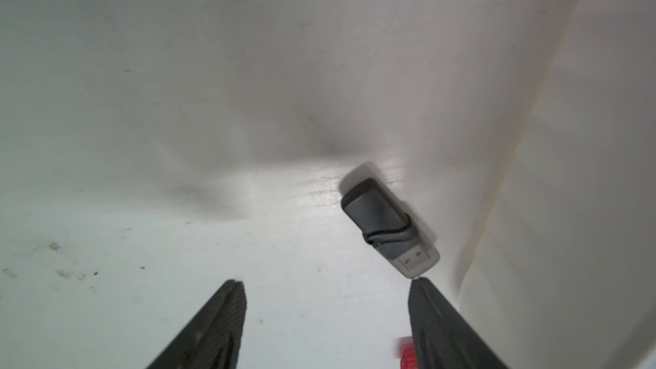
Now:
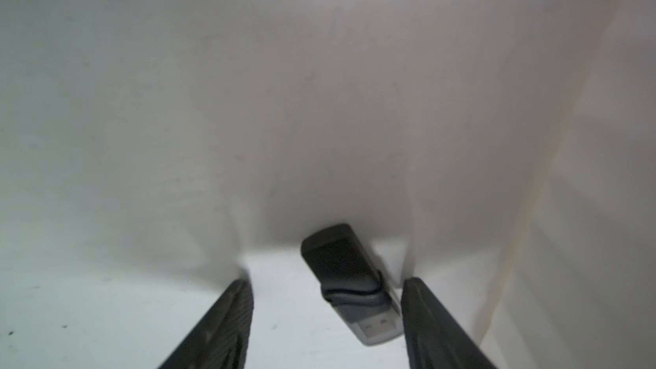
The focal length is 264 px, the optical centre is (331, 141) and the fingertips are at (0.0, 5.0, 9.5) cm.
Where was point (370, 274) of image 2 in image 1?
[399, 215]
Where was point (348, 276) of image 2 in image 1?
[382, 219]
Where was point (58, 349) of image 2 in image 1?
[132, 291]
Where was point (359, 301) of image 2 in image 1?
[395, 238]
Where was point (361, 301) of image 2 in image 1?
[397, 238]
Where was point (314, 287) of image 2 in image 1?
[356, 233]
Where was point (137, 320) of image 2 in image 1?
[203, 262]
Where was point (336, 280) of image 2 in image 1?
[373, 223]
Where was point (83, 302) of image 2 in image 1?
[163, 244]
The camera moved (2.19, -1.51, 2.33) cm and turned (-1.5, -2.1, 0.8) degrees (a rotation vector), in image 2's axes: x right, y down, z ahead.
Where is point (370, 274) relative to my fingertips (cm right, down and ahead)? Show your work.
In image 1: (399, 215)
Lens distortion: small
Without the rotation = (399, 215) rotated by (1.5, 2.1, -0.8) degrees = (410, 207)
Parallax in y = 207 - 274 = -67 px
Pixels from centre = 207 - 141 = 66 px
Depth = (focal length · move down - pixels from centre · move ahead) / parallax = (264 · (-1.51) - 66 · 2.33) / (-67) = (-398.64 - 153.78) / (-67) = -552.42 / (-67) = 8.2 cm
Right of the camera ≈ 1.2 cm
Down from the camera ≈ 3.9 cm
Offset = (right, down, depth) - fingertips = (1.2, 3.9, 8.2) - (0.0, 5.0, 9.5) = (1.2, -1.1, -1.3) cm
If I closed now, would that point be between the fingertips? maybe
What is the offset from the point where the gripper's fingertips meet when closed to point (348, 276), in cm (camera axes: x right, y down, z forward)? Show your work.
In image 1: (382, 219)
Lens distortion: small
Without the rotation = (382, 219) rotated by (1.5, 2.1, -0.8) degrees = (393, 211)
Parallax in y = 211 - 276 = -65 px
Pixels from centre = 211 - 141 = 70 px
Depth = (focal length · move down - pixels from centre · move ahead) / parallax = (264 · (-1.51) - 70 · 2.33) / (-65) = (-398.64 - 163.1) / (-65) = -561.74 / (-65) = 8.6 cm
Right of the camera ≈ 0.6 cm
Down from the camera ≈ 4.1 cm
Offset = (right, down, depth) - fingertips = (0.6, 4.1, 8.6) - (0.0, 5.0, 9.5) = (0.6, -0.9, -0.9) cm
If I closed now, would that point be between the fingertips? maybe
